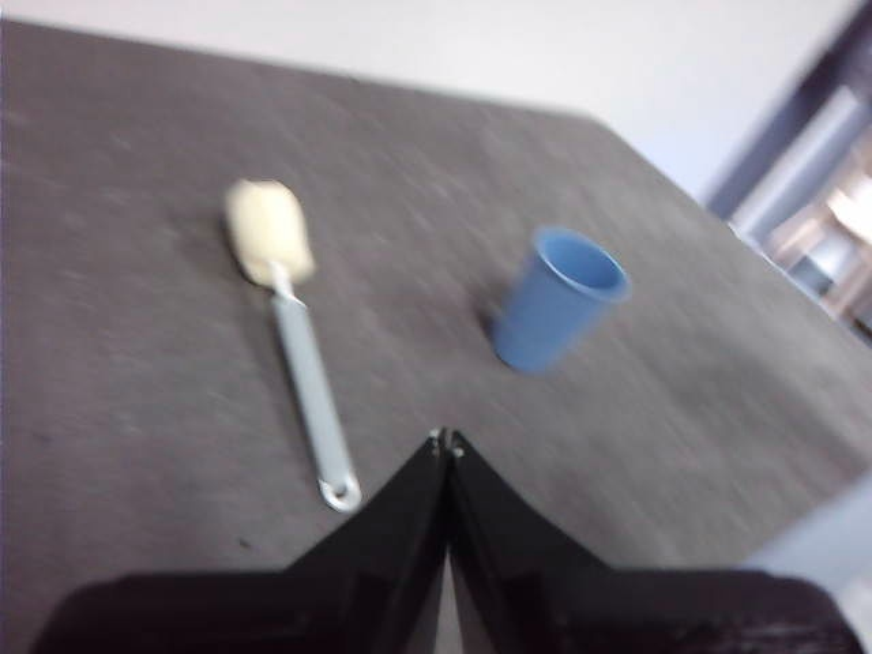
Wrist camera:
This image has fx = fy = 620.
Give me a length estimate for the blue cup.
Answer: Probably 121 mm.
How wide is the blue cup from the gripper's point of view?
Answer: Roughly 70 mm.
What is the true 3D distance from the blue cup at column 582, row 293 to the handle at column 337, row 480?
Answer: That's roughly 218 mm.
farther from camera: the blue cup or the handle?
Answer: I think the blue cup.
